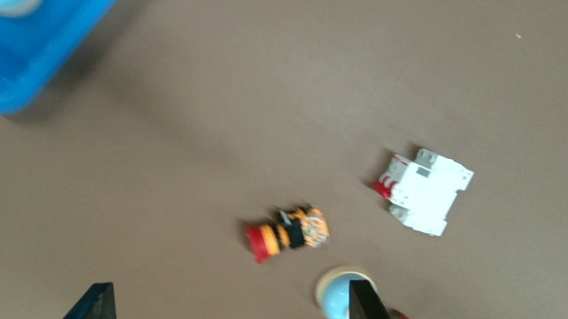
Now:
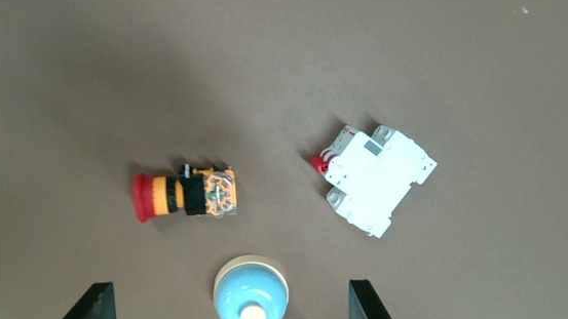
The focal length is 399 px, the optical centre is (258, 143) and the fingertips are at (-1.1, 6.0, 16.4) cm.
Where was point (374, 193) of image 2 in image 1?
[430, 205]
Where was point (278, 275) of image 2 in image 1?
[365, 277]
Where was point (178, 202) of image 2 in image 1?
[284, 242]
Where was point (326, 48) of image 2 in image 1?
[369, 100]
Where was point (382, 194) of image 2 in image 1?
[436, 203]
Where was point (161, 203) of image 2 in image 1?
[272, 246]
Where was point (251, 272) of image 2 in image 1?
[345, 281]
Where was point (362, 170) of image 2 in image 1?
[418, 190]
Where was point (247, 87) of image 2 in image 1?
[314, 143]
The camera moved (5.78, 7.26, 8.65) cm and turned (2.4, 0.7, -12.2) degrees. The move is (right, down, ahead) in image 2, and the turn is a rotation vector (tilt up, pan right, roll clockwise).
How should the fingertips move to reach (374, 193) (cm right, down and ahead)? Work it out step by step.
Match in image 1: (430, 205)
Lens distortion: small
Without the rotation = (430, 205) rotated by (-2.4, -0.7, 12.2) degrees = (407, 256)
Disparity in y = 256 - 193 = 63 px
Pixels from centre = 256 - 143 = 113 px
Depth = (focal length * move down - pixels from centre * move ahead) / disparity = (399 * 7.26 - 113 * 8.65) / 63 = (2896.74 - 977.45) / 63 = 1919.29 / 63 = 30.5 cm
Right of the camera = (x - centre x) * depth / focal length = (374 - 258) * 30.5 / 399 = 8.9 cm
Down from the camera = (y - centre y) * depth / focal length = (193 - 143) * 30.5 / 399 = 3.8 cm
From the fingertips = (right, down, depth) - fingertips = (8.9, 3.8, 30.5) - (-1.1, 6.0, 16.4) = (10.0, -2.2, 14.1) cm
Would closing now pinch that exact spot? no
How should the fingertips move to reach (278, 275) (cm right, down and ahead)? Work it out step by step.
Match in image 1: (365, 277)
Lens distortion: small
Without the rotation = (365, 277) rotated by (-2.4, -0.7, 12.2) degrees = (329, 315)
Disparity in x = 329 - 278 = 51 px
Pixels from centre = 329 - 258 = 71 px
Depth = (focal length * move right - pixels from centre * move ahead) / disparity = (399 * 5.78 - 71 * 8.65) / 51 = (2306.22 - 614.15) / 51 = 1692.07 / 51 = 33.2 cm
Right of the camera = (x - centre x) * depth / focal length = (278 - 258) * 33.2 / 399 = 1.7 cm
Down from the camera = (y - centre y) * depth / focal length = (275 - 143) * 33.2 / 399 = 11.0 cm
From the fingertips = (right, down, depth) - fingertips = (1.7, 11.0, 33.2) - (-1.1, 6.0, 16.4) = (2.8, 5.0, 16.8) cm
Would closing now pinch that exact spot? no
